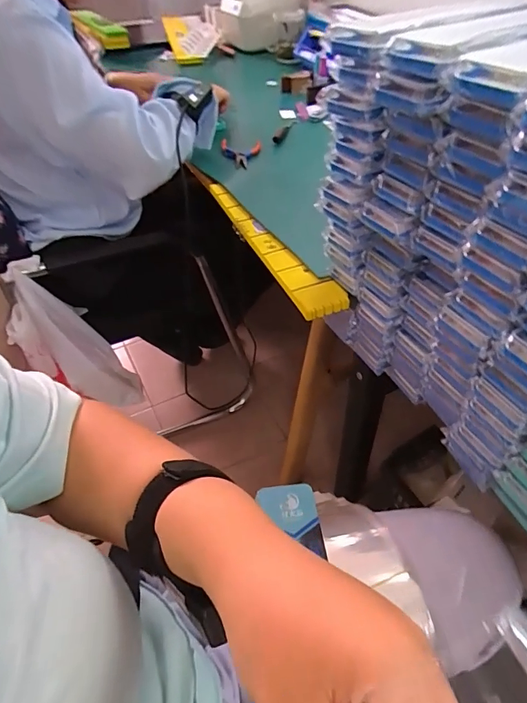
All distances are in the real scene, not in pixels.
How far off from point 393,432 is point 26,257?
82.4cm

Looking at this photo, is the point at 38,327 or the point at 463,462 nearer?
the point at 463,462

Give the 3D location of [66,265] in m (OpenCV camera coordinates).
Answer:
(-0.402, -0.174, 0.924)

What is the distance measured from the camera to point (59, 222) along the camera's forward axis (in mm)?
925

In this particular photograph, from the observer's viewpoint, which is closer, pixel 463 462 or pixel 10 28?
pixel 463 462

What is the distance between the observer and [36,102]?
0.76 meters

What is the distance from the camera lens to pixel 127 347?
4.811 feet

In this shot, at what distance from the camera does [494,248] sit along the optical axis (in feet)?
1.01

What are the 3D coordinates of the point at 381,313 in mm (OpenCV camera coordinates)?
(136, -42, 485)

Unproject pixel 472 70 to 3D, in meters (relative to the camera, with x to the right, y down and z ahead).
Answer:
(0.140, -0.185, 0.289)

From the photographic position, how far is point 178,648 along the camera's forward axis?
1.037 ft

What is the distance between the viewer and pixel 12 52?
74.4 centimetres

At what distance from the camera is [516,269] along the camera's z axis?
11.57 inches

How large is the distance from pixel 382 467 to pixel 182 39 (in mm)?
2094

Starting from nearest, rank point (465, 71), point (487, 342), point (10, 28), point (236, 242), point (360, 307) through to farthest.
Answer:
point (465, 71), point (487, 342), point (360, 307), point (10, 28), point (236, 242)

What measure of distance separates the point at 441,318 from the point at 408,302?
0.08 m

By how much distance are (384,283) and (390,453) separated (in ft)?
1.77

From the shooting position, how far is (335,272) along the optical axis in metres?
0.54

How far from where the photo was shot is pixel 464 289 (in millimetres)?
349

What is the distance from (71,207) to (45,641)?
0.91 meters

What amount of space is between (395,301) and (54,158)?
2.386 feet

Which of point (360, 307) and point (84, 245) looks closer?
point (360, 307)

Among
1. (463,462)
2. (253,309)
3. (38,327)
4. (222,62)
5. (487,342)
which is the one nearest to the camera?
(487,342)
